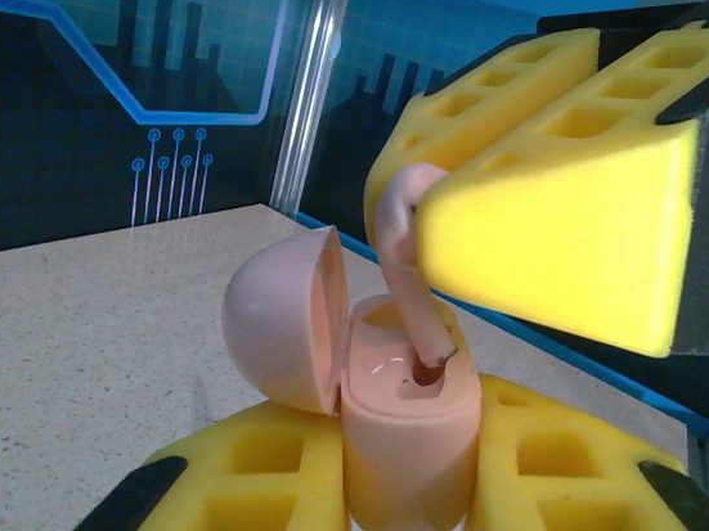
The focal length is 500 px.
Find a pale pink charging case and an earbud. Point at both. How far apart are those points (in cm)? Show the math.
Pale pink charging case: at (405, 422), depth: about 6.2 cm
Earbud: at (409, 253), depth: about 7.5 cm
Difference in the image plane: about 2.0 cm
Depth difference = 7.5 - 6.2 = 1.3 cm
Distance = sqrt(difference in the image plane^2 + depth difference^2) = sqrt(2.0^2 + 1.3^2) = 2.4 cm
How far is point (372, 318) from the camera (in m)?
0.085
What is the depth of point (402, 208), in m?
0.075
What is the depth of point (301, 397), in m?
0.065
